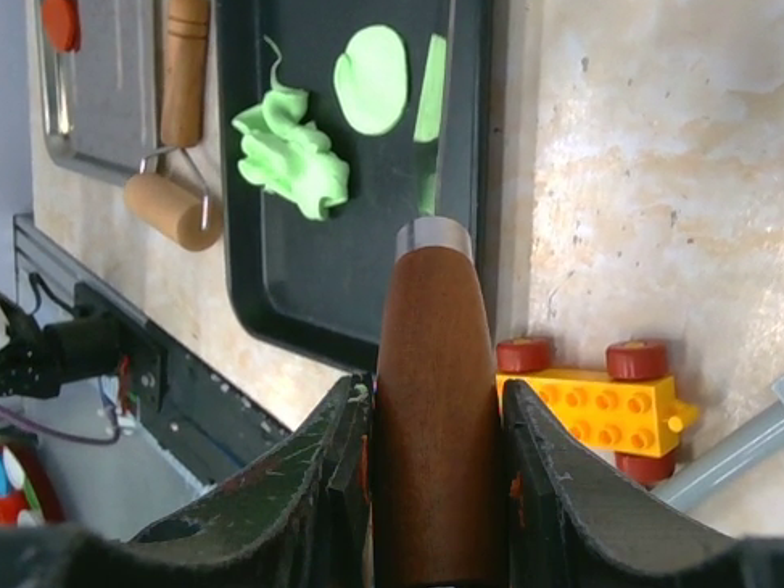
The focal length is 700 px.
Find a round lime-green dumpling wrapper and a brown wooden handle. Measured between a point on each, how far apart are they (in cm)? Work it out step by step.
Round lime-green dumpling wrapper: at (371, 65), depth ≈ 41.4 cm
Brown wooden handle: at (185, 5), depth ≈ 50.5 cm
Difference in the image plane ≈ 16.5 cm
Depth difference = 50.5 − 41.4 = 9.1 cm
Total distance = √(difference in the image plane² + depth difference²) = √(16.5² + 9.1²) = 18.8 cm
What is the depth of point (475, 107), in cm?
36.3
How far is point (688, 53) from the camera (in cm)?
29.4
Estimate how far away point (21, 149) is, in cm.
86.9
